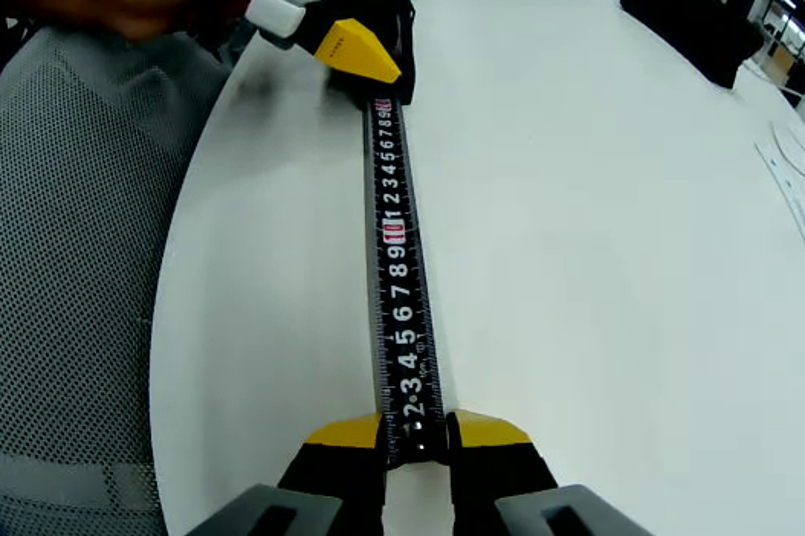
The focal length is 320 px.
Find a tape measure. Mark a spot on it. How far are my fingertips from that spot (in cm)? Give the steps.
Where the fingertips would meet: at (417, 409), depth ≈ 12.5 cm
Tape measure: at (407, 374), depth ≈ 11.8 cm
Ahead = object depth − fingertip depth = 11.8 − 12.5 = -0.7 cm
Right of the fingertips ≈ -0.4 cm
Down from the fingertips ≈ -1.9 cm
Total distance = √(ahead² + right² + down²) = √((-0.7)² + (-0.4)² + (-1.9)²) = 2.1 cm
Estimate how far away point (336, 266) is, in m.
0.157
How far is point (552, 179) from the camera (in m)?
0.172
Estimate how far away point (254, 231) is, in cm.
16.9
